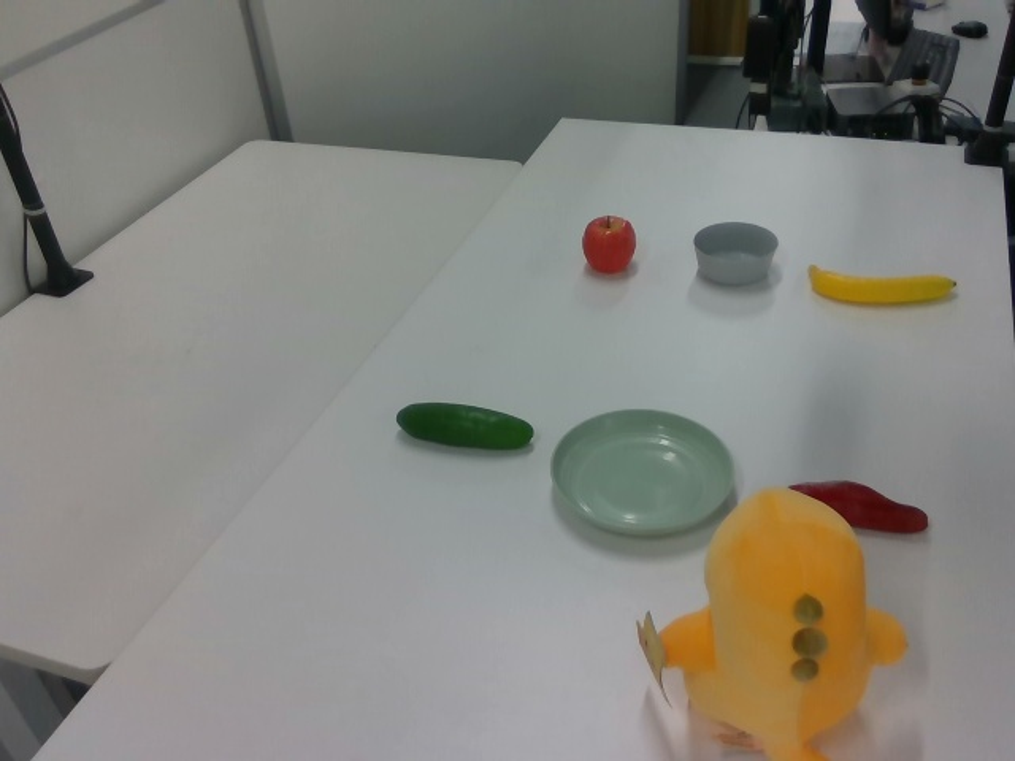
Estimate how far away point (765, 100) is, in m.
1.003
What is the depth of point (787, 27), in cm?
97.7
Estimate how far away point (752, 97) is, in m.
1.001
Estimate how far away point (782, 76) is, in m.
1.075
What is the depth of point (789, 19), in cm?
97.7
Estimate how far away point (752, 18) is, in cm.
94.8
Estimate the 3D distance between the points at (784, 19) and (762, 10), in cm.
3.0
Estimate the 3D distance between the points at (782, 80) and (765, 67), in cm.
12.9
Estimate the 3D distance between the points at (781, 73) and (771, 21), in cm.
14.0
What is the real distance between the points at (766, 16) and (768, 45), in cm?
3.0
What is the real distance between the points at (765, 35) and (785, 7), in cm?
5.8
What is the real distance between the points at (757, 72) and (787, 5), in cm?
8.2
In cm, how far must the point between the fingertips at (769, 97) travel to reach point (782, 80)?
4.4
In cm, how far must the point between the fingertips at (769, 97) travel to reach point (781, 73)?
4.5
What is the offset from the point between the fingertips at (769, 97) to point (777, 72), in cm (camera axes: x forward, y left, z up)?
2.5, -1.5, 3.5
